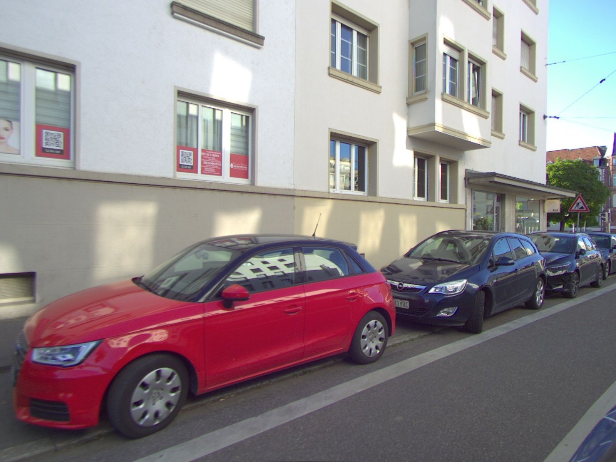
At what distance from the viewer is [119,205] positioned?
6.43 m

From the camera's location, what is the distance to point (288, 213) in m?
8.72

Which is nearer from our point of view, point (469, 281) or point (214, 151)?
point (469, 281)

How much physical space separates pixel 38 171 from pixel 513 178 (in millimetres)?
14418

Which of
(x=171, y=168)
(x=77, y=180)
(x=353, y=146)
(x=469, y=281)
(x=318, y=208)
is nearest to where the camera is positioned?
(x=469, y=281)

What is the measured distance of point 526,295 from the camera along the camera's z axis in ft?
22.6

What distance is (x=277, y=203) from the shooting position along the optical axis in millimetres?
8518

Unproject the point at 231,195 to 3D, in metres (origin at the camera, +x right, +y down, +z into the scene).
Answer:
(-1.56, -0.70, 7.77)

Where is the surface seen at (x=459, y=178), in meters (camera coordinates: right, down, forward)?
(5.48, -1.82, 13.76)

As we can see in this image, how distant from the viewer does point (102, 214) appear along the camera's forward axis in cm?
625

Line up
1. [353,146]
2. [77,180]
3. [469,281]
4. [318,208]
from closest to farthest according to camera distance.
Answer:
[469,281], [77,180], [318,208], [353,146]

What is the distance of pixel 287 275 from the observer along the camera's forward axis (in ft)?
17.3

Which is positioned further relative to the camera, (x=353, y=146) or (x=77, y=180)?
(x=353, y=146)

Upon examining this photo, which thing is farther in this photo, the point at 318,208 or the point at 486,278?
the point at 318,208

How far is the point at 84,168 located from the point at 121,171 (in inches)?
22.2

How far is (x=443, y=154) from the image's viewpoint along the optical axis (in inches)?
513

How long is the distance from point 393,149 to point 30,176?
8765 mm

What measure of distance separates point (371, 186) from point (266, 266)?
279 inches

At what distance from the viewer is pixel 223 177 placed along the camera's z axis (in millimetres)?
7935

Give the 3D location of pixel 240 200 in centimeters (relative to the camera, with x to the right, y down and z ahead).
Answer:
(-141, -61, 790)

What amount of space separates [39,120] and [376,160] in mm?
7814

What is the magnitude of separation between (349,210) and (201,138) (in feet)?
13.6

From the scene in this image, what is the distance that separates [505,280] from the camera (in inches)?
248
